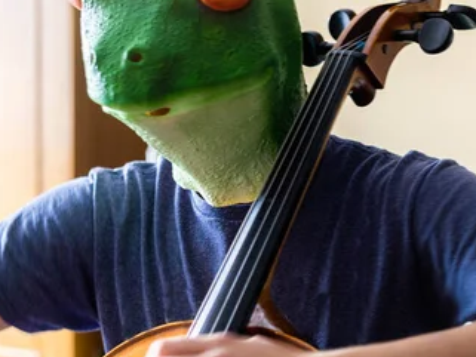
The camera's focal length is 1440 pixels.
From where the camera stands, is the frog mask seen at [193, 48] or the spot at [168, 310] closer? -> frog mask seen at [193, 48]
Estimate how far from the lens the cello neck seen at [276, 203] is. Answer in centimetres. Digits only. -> 139
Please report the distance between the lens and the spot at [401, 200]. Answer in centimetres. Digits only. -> 146
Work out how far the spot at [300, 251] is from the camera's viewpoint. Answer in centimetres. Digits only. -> 152
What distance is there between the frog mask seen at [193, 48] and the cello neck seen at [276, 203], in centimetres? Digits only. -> 17
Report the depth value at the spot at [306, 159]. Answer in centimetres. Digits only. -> 141
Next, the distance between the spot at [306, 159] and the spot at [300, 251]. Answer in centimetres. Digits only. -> 15
